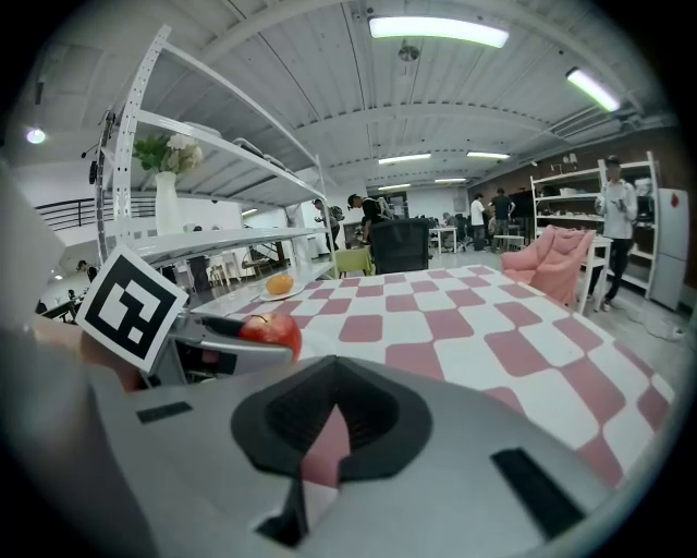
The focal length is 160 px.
<question>Quick one: the point at <322, 346> or the apple, which is farther out from the camera?</question>
<answer>point at <322, 346></answer>
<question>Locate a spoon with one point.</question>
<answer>spoon not found</answer>
